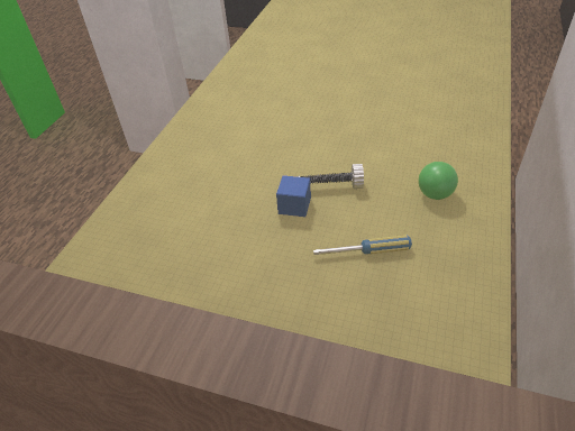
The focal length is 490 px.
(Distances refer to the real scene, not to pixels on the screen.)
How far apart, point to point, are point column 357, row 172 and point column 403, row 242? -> 14.1 centimeters
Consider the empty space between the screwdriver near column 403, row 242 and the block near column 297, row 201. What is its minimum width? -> 7.5 centimeters
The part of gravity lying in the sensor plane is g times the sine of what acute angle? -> 45 degrees
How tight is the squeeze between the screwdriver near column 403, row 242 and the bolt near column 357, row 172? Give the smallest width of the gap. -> 10.7 centimeters
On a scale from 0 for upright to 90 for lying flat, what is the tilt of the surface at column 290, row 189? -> 89 degrees
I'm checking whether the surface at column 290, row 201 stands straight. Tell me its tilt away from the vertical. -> 1 degree
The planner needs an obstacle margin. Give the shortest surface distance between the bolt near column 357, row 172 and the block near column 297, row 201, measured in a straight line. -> 1.1 centimeters
